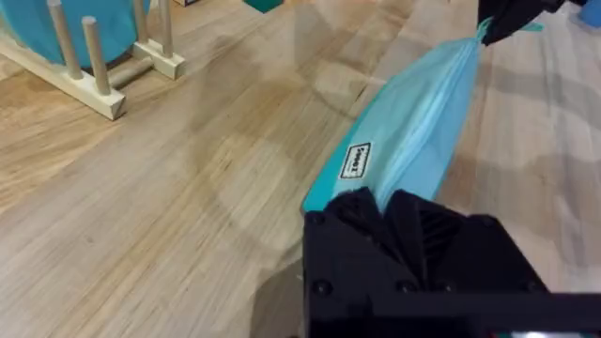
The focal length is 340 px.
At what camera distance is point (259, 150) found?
277 millimetres

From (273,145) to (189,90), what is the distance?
89 mm

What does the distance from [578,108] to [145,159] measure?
0.564 metres

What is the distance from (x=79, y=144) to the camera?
9.34 inches

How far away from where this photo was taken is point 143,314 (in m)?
0.187

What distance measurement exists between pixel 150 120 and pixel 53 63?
0.253 feet

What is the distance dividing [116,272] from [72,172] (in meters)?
0.078

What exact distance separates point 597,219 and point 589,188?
4.4cm

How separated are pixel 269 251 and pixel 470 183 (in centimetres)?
20.9

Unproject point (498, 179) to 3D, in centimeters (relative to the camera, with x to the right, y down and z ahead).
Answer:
(19.8, 0.7, 33.8)

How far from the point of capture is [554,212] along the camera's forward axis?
1.086ft

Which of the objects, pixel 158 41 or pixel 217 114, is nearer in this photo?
pixel 217 114

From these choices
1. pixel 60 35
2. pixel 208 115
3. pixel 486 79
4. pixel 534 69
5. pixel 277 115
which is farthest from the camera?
pixel 534 69

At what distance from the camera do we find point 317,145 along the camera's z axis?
0.298m

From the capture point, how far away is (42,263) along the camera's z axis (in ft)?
0.616

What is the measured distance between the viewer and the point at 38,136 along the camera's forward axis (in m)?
0.232

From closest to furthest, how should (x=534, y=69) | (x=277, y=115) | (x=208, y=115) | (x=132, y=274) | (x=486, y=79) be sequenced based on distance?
(x=132, y=274), (x=208, y=115), (x=277, y=115), (x=486, y=79), (x=534, y=69)

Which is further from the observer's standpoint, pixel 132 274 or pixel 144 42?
pixel 144 42

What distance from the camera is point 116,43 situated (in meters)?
0.276

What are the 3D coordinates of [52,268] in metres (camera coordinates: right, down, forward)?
(-0.135, 0.053, 0.187)

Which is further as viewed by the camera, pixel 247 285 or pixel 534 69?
pixel 534 69

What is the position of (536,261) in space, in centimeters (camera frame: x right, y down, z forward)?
(20.1, 7.5, 28.7)

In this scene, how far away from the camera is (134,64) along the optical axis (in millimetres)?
284
